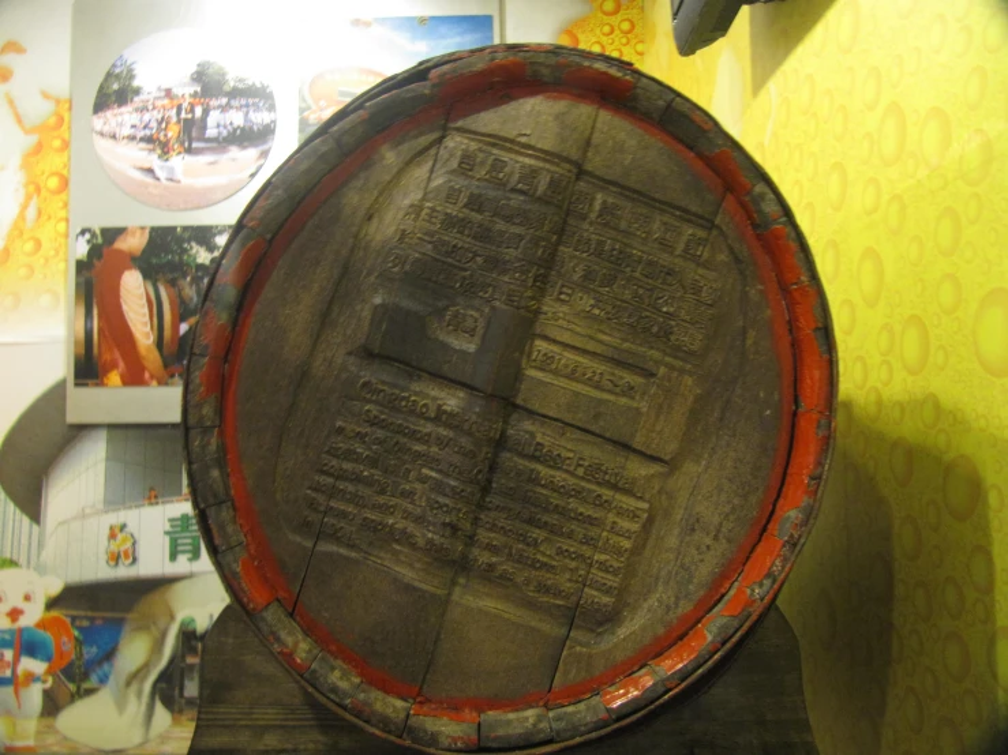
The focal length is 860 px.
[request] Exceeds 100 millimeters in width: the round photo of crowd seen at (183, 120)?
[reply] Yes.
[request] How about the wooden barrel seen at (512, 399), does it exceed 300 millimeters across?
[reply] Yes.
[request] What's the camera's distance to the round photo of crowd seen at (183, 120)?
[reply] 1059 millimeters.
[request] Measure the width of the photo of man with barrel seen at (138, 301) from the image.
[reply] 215 millimeters.
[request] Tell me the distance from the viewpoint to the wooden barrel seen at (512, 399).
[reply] 620 millimeters.
